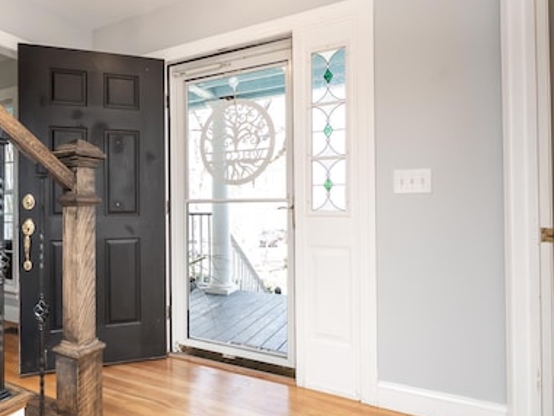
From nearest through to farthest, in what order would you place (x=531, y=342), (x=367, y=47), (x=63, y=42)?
(x=531, y=342) < (x=367, y=47) < (x=63, y=42)

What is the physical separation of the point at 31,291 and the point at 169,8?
7.38 ft

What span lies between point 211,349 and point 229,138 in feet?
5.14

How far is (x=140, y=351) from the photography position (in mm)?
2594

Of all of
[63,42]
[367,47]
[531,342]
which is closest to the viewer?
[531,342]

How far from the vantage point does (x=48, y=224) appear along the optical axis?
233 centimetres

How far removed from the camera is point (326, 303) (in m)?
2.32

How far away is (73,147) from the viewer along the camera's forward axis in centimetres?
134

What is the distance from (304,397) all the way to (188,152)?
6.04ft

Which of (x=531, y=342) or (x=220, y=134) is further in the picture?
(x=220, y=134)

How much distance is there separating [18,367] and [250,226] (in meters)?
1.89

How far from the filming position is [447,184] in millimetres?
2118

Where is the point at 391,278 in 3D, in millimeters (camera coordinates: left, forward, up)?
(-590, 2200, -380)

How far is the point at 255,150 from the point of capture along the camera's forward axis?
8.71ft

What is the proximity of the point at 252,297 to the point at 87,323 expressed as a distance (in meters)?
1.66

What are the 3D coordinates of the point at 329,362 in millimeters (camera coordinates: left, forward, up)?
(-278, 2299, -900)

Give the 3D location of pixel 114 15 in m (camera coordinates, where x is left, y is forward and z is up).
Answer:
(1.29, 2.80, 1.52)

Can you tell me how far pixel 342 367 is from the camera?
2.27 m

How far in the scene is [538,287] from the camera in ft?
6.05

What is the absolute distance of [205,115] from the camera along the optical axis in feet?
9.13

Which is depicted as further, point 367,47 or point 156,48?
point 156,48

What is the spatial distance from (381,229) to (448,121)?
0.64 m

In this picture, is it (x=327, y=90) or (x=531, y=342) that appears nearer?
(x=531, y=342)
